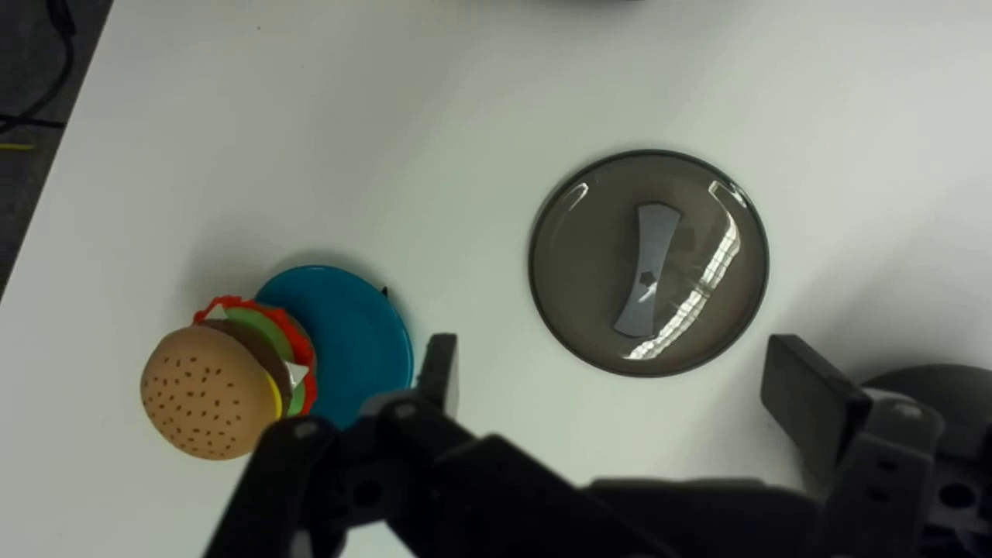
To grasp the lid located at (649, 245), what opening width is needed?
11.5 cm
How far into the scene is the lid located at (649, 245), counting from the camera?
27.5 cm
I'd like the distance from the camera to the plastic-looking toy hamburger.
25.9 cm
